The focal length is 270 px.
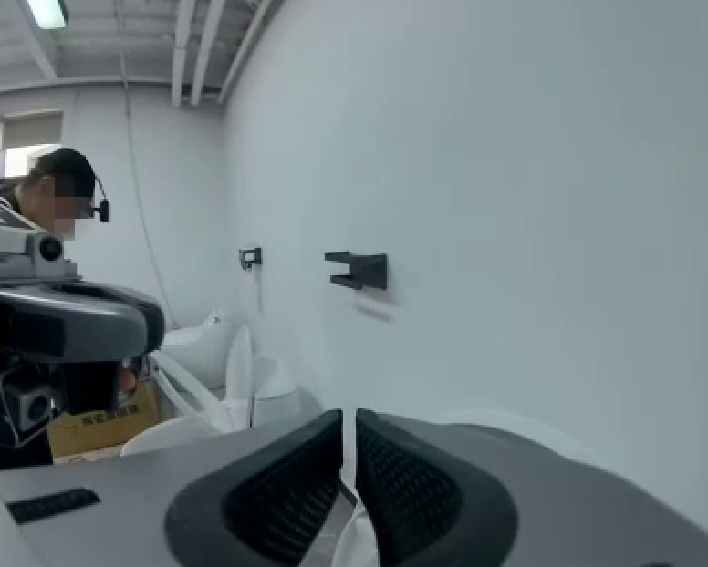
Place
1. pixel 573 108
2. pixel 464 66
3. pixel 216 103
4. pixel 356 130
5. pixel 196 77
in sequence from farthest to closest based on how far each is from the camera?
pixel 216 103 > pixel 196 77 > pixel 356 130 > pixel 464 66 > pixel 573 108

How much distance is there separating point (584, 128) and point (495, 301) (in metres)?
0.328

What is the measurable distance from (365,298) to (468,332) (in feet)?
1.121

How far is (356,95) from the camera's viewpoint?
723 millimetres

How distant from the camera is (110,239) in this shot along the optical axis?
6.216ft

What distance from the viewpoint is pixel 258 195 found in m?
1.540

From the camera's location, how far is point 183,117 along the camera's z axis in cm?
209.2

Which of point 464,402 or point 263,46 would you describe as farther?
point 263,46

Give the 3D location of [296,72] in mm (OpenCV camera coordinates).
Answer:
(-248, -925, 1008)

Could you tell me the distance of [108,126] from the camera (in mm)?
1742

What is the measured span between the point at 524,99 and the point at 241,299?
2.174 m

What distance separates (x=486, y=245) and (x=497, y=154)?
169mm

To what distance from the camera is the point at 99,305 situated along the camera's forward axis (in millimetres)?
102

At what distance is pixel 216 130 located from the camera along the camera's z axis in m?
2.267

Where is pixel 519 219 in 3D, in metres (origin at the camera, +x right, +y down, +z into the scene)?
(0.284, -0.109, 0.427)

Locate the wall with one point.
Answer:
(643, 79)

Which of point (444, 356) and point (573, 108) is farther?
point (444, 356)

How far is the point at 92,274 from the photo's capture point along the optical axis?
1827 millimetres
